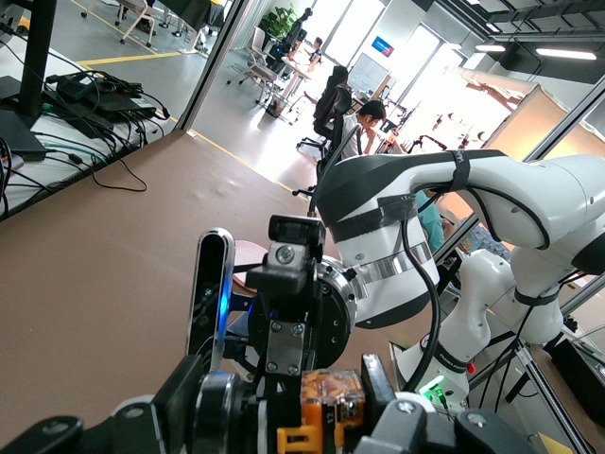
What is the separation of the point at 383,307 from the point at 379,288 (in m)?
0.021

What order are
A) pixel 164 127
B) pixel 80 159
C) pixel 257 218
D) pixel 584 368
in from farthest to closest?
pixel 584 368 > pixel 164 127 > pixel 257 218 > pixel 80 159

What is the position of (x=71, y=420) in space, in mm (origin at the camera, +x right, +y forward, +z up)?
(-70, 108, -56)

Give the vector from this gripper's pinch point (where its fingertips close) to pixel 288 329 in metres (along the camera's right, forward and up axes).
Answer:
(0.000, 0.052, 0.004)

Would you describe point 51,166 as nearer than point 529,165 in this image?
No

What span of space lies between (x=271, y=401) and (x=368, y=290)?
278 mm

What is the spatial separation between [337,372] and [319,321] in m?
0.111

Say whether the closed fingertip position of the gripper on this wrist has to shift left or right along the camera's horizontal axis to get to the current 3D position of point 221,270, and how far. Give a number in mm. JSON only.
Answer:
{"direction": "left", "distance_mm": 40}

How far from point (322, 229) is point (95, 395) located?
517mm

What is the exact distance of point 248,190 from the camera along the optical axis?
1371 millimetres

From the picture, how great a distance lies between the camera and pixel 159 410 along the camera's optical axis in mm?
116

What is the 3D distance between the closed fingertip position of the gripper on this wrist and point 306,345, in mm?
63

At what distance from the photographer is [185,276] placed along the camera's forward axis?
837mm

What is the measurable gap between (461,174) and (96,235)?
0.728 m

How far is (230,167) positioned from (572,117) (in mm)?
1280

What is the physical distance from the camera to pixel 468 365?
0.966m

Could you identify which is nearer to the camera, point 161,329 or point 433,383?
point 161,329

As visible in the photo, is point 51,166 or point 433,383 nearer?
point 51,166

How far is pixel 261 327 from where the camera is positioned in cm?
24.7

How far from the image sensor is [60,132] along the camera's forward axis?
37.60 inches

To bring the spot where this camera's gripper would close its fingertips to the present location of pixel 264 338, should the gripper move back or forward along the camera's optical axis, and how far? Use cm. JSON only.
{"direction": "forward", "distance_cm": 7.9}

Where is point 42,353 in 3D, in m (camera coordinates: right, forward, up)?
(-0.393, 0.541, -0.182)

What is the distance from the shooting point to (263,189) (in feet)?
4.781

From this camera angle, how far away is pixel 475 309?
0.916 meters

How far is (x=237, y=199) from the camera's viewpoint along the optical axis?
1.278 meters

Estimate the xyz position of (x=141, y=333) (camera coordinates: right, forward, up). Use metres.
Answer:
(-0.298, 0.661, -0.185)

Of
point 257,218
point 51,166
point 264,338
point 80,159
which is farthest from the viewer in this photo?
point 257,218
